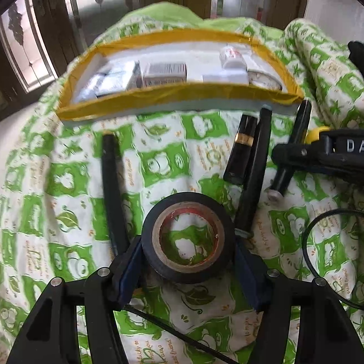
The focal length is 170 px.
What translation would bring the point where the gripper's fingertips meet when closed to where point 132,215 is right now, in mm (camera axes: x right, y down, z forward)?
(-43, -17, 3)

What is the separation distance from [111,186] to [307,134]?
0.214m

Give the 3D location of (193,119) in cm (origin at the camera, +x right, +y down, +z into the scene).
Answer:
(1.2, -6.6, 17.3)

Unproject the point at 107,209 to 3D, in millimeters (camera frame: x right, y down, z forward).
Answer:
(-57, 20, 120)

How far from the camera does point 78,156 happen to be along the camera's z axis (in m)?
0.147

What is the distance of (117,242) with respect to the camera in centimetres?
10.8

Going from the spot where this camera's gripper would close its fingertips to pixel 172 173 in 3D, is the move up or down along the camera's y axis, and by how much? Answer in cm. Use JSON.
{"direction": "up", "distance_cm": 5.1}

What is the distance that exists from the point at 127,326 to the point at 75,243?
76 mm

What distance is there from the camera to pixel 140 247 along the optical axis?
10.2 centimetres

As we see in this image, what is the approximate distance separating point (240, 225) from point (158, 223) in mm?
58

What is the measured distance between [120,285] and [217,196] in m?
0.099

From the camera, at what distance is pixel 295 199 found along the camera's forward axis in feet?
0.428

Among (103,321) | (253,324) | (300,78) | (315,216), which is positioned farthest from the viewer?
(300,78)

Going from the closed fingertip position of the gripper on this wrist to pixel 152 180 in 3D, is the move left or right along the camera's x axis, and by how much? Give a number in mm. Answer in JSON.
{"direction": "left", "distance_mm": 29}

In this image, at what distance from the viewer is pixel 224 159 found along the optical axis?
15.2cm

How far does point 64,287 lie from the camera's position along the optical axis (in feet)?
0.188

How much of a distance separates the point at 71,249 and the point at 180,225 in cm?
9.1

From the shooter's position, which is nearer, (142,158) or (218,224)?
(218,224)

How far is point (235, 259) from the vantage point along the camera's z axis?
0.099m

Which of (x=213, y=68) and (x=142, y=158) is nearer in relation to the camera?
(x=142, y=158)

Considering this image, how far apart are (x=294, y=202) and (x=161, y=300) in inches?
5.32

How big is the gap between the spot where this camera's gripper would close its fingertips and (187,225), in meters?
0.010

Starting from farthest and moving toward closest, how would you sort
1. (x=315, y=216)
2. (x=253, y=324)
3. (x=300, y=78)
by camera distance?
(x=300, y=78), (x=315, y=216), (x=253, y=324)

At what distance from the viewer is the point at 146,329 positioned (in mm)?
87

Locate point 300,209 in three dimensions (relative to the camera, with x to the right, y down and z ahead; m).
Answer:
(0.106, 0.024, 0.125)

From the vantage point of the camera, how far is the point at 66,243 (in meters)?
0.110
